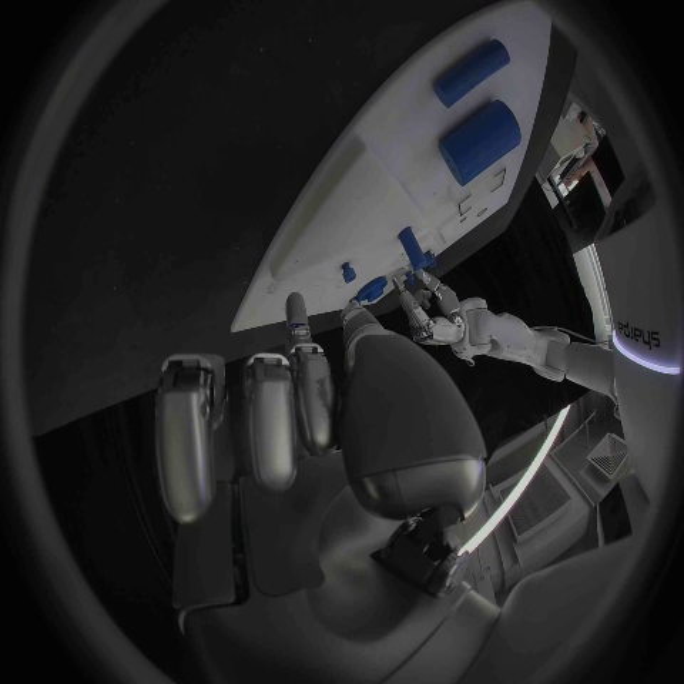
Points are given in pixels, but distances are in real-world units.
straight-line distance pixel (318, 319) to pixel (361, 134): 31.0 centimeters
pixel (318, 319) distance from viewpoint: 38.3 centimeters
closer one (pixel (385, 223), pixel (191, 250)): pixel (191, 250)
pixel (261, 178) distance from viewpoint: 8.4 centimeters
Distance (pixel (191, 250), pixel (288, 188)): 6.8 centimeters
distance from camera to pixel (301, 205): 10.3 centimeters
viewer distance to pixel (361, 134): 8.2 centimeters
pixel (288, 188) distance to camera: 9.8 centimeters
